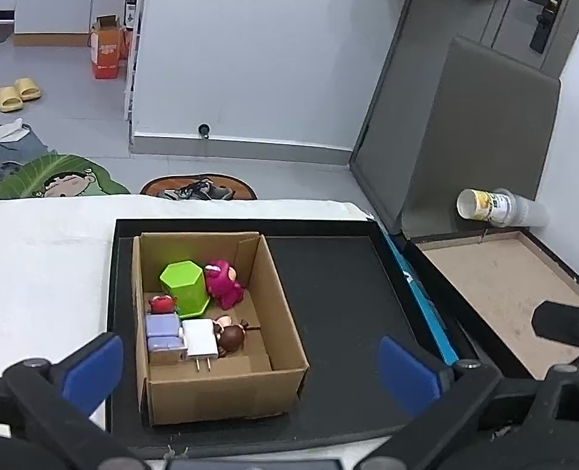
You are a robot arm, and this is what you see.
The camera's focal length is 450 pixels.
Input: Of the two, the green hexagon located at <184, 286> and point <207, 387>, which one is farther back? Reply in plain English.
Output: Of the green hexagon located at <184, 286> and point <207, 387>, the one with the larger depth is the green hexagon located at <184, 286>.
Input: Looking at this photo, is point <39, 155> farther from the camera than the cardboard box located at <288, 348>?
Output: yep
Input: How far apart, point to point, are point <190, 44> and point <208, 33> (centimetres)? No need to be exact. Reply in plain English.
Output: The distance of point <190, 44> from point <208, 33> is about 7 cm.
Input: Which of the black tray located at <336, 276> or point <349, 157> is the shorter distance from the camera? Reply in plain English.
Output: Comparing the black tray located at <336, 276> with point <349, 157>, the nearer to the camera is the black tray located at <336, 276>.
